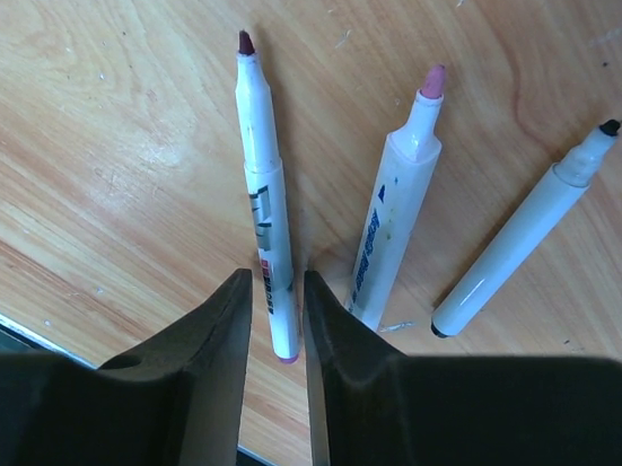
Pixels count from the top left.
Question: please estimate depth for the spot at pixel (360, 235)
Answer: 5.2 inches

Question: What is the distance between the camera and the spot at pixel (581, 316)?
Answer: 5.6 inches

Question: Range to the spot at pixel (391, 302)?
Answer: 6.1 inches

